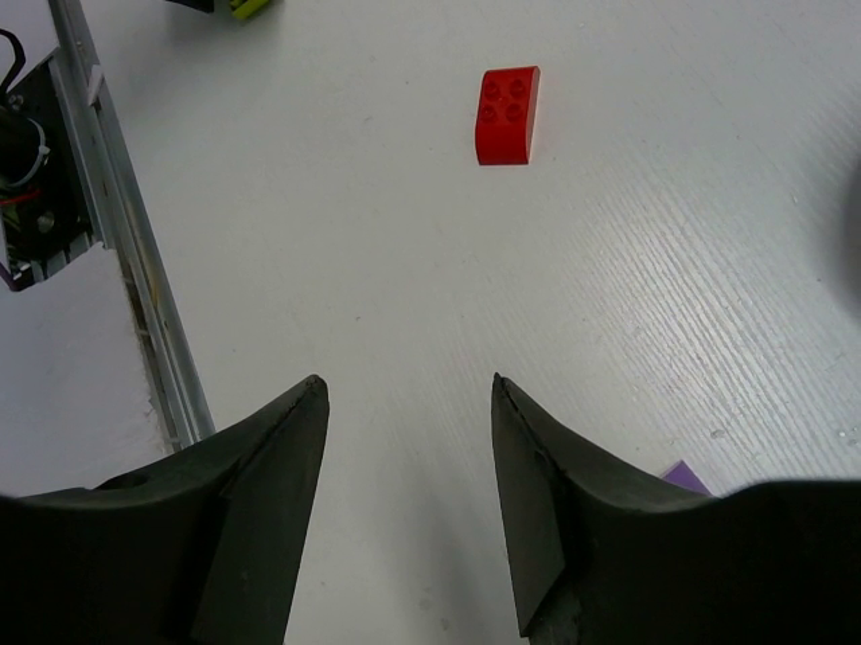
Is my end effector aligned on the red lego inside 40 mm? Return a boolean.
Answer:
False
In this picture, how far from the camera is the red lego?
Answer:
Roughly 316 mm
